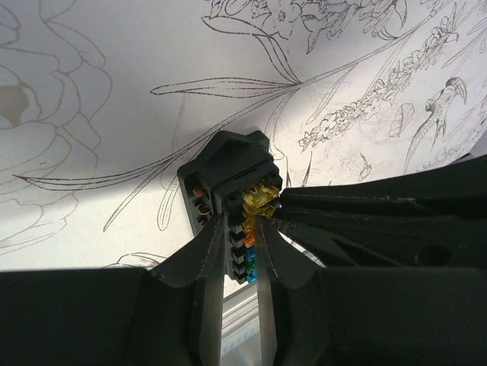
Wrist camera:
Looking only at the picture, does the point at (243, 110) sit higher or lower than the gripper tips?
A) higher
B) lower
A
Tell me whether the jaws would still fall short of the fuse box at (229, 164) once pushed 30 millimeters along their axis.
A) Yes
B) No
B
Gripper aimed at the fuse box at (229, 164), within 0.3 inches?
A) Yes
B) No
B
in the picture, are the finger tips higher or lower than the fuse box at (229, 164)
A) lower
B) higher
A
